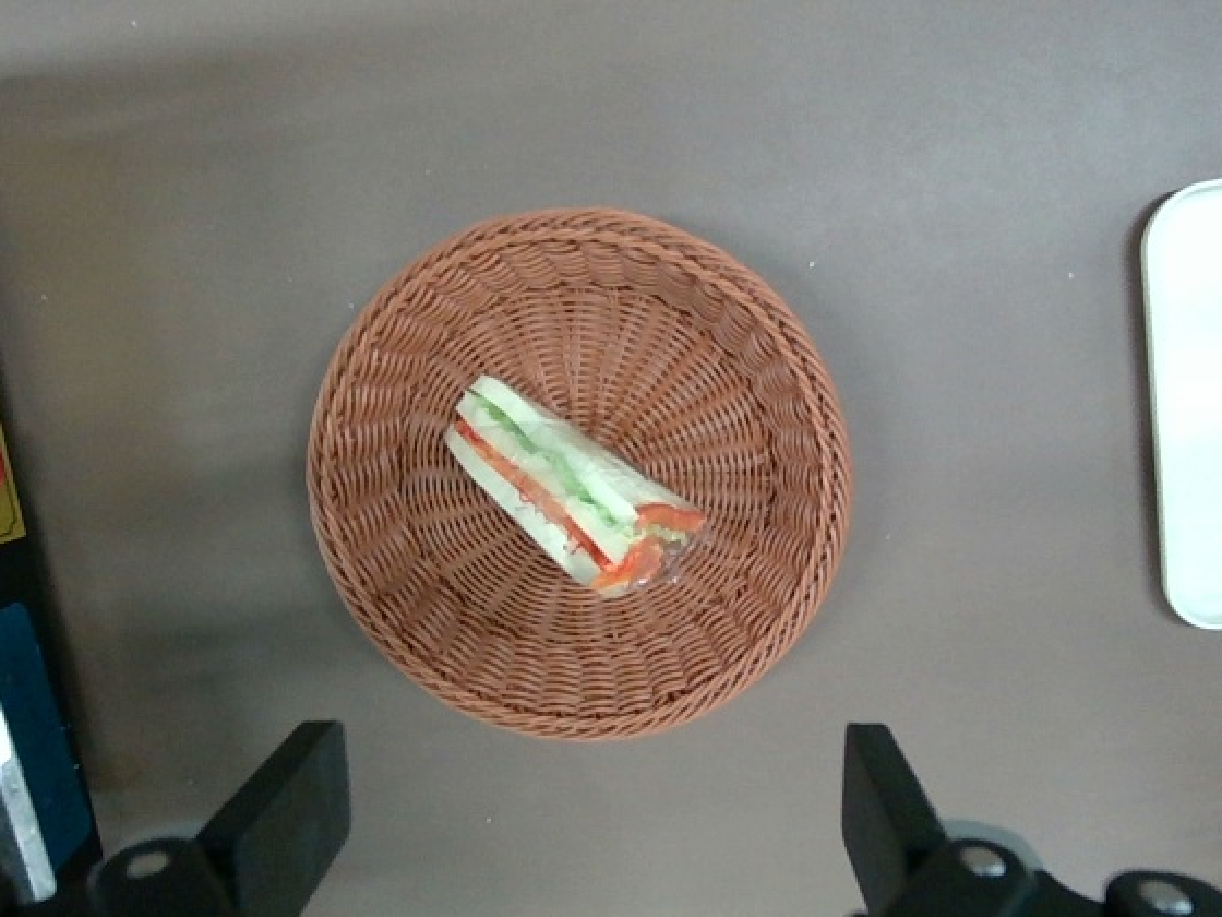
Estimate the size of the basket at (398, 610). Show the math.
True size ≈ 29.5 cm
Edges: (308, 474), (849, 474)
Size in the image = 849 - 308 = 541 px
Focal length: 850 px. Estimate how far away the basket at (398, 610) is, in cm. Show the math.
Distance = focal length × true size / size in the image = 850 × 29.5 / 541 = 46.3 cm
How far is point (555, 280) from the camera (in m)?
0.473
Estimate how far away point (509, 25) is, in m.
0.461
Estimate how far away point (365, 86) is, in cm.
46.9
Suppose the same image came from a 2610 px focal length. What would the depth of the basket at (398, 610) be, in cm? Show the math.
Distance = focal length × true size / size in the image = 2610 × 29.5 / 541 = 142.3 cm
